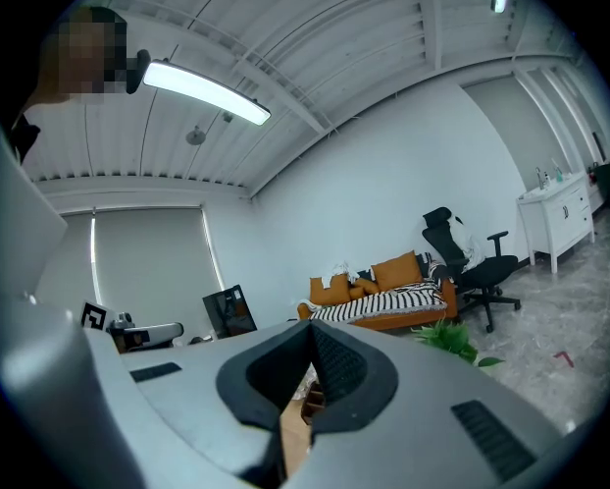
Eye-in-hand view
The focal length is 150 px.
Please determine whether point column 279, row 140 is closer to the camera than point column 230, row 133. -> No
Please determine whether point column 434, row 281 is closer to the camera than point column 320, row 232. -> Yes
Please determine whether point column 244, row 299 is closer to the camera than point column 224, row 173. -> Yes
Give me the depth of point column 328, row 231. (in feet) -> ~7.1 feet
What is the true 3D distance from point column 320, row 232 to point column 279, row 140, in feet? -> ~5.1 feet
